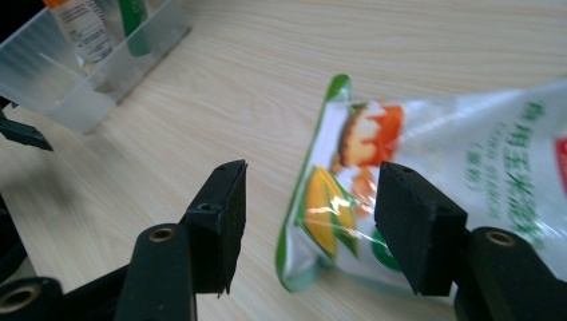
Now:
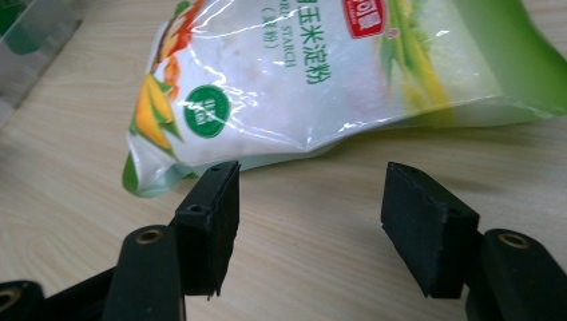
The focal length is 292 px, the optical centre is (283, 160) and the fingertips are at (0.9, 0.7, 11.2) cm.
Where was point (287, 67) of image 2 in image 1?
[491, 218]
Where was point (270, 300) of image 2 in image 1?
out of view
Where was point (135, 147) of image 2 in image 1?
[291, 237]
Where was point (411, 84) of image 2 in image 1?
out of view
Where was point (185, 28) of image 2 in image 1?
[384, 143]
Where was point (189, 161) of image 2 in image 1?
[346, 269]
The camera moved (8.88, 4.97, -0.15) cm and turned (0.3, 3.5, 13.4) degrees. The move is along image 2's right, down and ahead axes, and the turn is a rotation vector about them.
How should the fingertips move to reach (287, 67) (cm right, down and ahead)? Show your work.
Match in image 1: (491, 218)
Lens distortion: small
Without the rotation = (491, 218) rotated by (-0.3, -3.5, -13.4) degrees = (473, 171)
Shift in x = 473 - 287 = 186 px
Pixels from centre = 473 - 283 = 190 px
Depth = (focal length × move right - pixels from centre × move ahead) / shift = (292 × 8.88 - 190 × (-0.15)) / 186 = (2592.96 - (-28.5)) / 186 = 2621.46 / 186 = 14.1 cm
Right of the camera = (x - centre x) × depth / focal length = (287 - 283) × 14.1 / 292 = 0.2 cm
Down from the camera = (y - centre y) × depth / focal length = (67 - 160) × 14.1 / 292 = -4.5 cm
From the fingertips = (right, down, depth) - fingertips = (0.2, -4.5, 14.1) - (0.9, 0.7, 11.2) = (-0.7, -5.2, 2.9) cm
Between the fingers? no
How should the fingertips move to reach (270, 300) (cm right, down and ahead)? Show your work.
Match in image 1: out of view, so can't triangulate
Depth ≈ 13.4 cm
Right of the camera = (x - centre x) × depth / focal length = (270 - 283) × 13.4 / 292 = -0.6 cm
Down from the camera = (y - centre y) × depth / focal length = (300 - 160) × 13.4 / 292 = 6.4 cm
From the fingertips = (right, down, depth) - fingertips = (-0.6, 6.4, 13.4) - (0.9, 0.7, 11.2) = (-1.5, 5.7, 2.2) cm
Between the fingers? no
